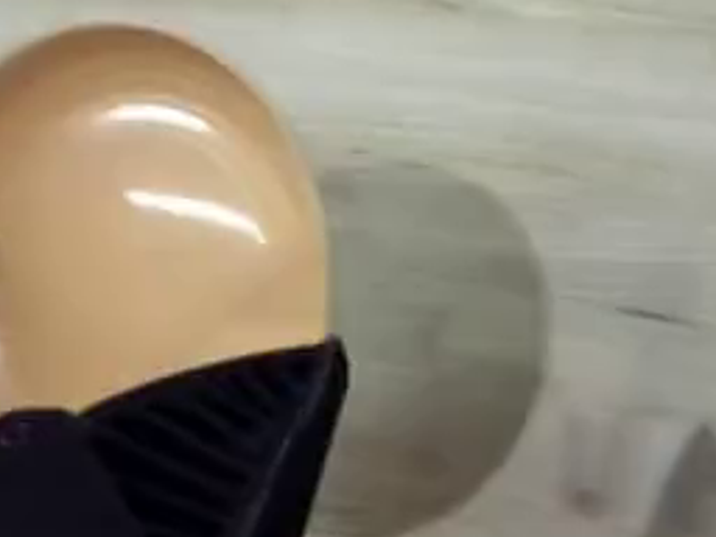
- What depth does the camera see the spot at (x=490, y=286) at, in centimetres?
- Roughly 47cm from the viewpoint.
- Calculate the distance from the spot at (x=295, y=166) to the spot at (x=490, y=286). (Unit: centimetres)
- Somewhere around 16cm.
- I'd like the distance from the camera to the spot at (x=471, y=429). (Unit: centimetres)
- That's 46cm.
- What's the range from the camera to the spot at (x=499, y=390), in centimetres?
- About 46cm.
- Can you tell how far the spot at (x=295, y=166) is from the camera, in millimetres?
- Roughly 336mm from the viewpoint.
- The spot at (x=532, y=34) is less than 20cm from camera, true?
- No
